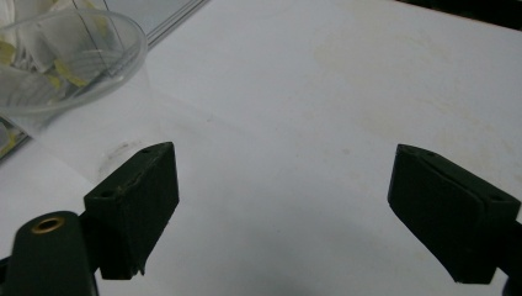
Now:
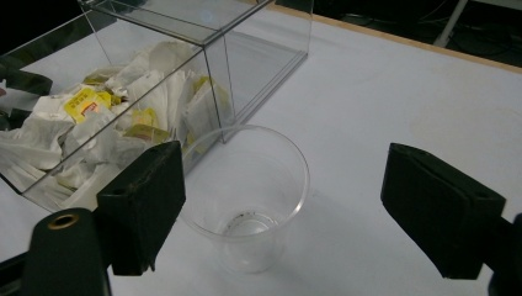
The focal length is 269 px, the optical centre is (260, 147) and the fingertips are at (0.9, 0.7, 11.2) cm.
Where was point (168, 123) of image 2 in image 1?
[17, 39]
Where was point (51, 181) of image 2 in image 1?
out of view
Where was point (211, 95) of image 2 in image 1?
[75, 10]
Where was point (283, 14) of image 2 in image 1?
out of view
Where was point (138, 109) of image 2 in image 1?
out of view
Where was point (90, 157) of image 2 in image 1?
out of view
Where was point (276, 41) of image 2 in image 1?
out of view
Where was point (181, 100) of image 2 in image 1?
[32, 10]
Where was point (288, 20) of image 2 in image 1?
out of view
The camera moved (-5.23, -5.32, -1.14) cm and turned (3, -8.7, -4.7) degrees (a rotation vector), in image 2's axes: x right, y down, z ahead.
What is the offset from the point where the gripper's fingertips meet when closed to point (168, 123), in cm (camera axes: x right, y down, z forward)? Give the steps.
Match in image 1: (17, 39)
Lens distortion: small
Corrected for the turn = (17, 39) rotated by (-3, 8.7, 4.7) degrees = (94, 50)
Disparity in x = 94 - 168 = -74 px
Pixels from centre = 94 - 260 = -166 px
Depth = (focal length * move right - pixels from centre * move ahead) / disparity = (269 * (-5.23) - (-166) * (-1.14)) / (-74) = (-1406.87 - 189.24) / (-74) = -1596.11 / (-74) = 21.6 cm
Right of the camera = (x - centre x) * depth / focal length = (168 - 260) * 21.6 / 269 = -7.4 cm
Down from the camera = (y - centre y) * depth / focal length = (123 - 147) * 21.6 / 269 = -1.9 cm
Offset = (right, down, depth) - fingertips = (-7.4, -1.9, 21.6) - (0.9, 0.7, 11.2) = (-8.3, -2.6, 10.4) cm
Would the fingertips close on that exact spot? no
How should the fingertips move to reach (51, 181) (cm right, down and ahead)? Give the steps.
Match in image 1: out of view, so can't triangulate
Estimated depth ≈ 13.6 cm
Right of the camera = (x - centre x) * depth / focal length = (51 - 260) * 13.6 / 269 = -10.6 cm
Down from the camera = (y - centre y) * depth / focal length = (181 - 147) * 13.6 / 269 = 1.7 cm
Offset = (right, down, depth) - fingertips = (-10.6, 1.7, 13.6) - (0.9, 0.7, 11.2) = (-11.5, 1.0, 2.4) cm
Would the fingertips close on that exact spot? no
